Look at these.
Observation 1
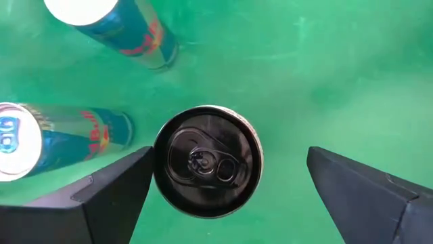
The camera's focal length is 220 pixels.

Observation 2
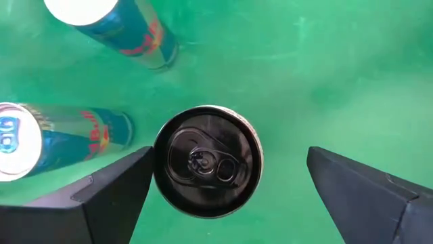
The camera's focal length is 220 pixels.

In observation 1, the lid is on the left.
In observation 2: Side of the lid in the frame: left.
